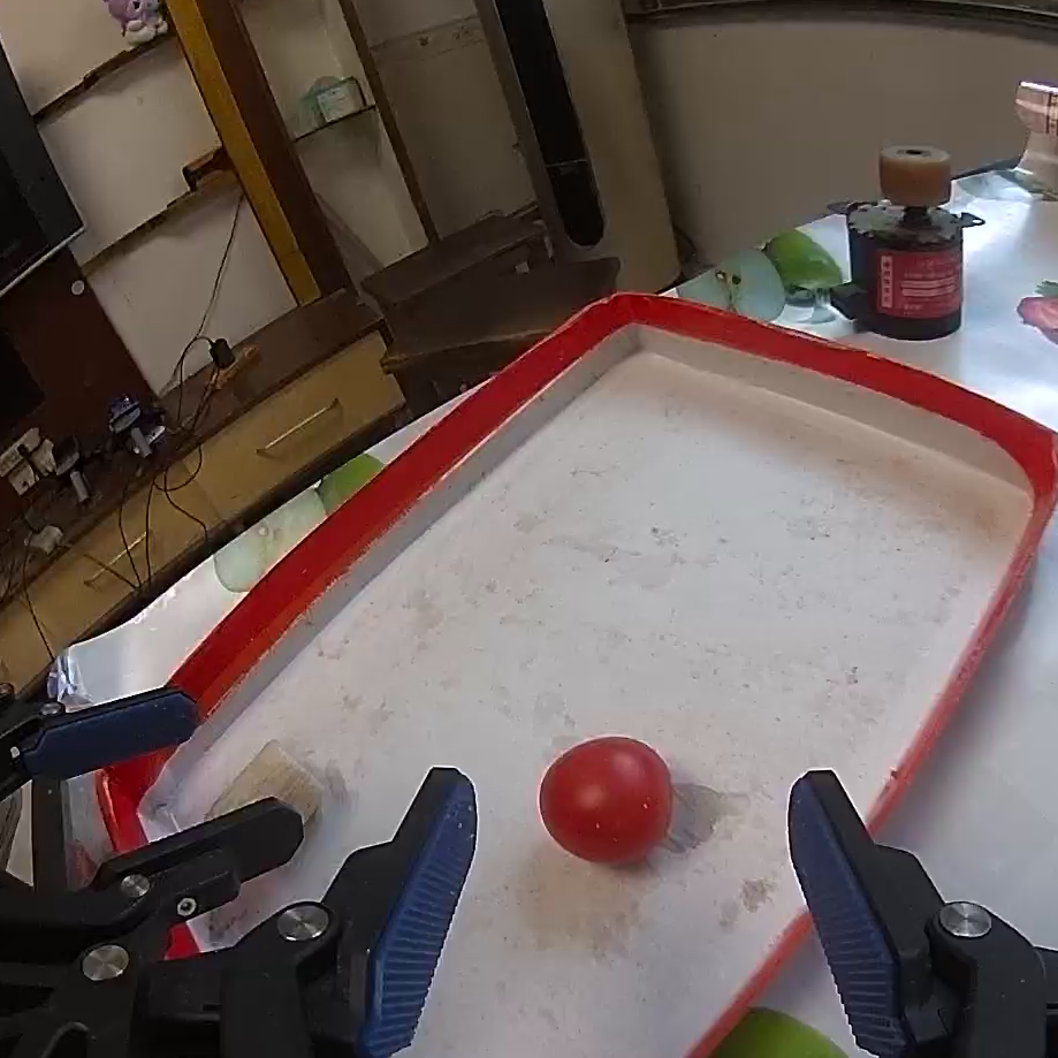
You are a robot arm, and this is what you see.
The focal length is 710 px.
Prompt: Grasp planning: width of the red tomato near <604, 800> (millimeters)? No need to be exact.
Response: 33 millimeters.

Prompt: What's the depth of the black-and-red motor near <910, 268> in this frame (millimeters)? No need to be exact.
Response: 282 millimeters.

Prompt: Depth to the red tomato near <604, 800>, please. (in millimeters) No need to be exact.
Response: 162 millimeters.

Prompt: In the actual world, the red tomato near <604, 800> is how far from the red-rimmed white tray near <956, 395> (millimeters)? No need to be exact.
Response: 182 millimeters.

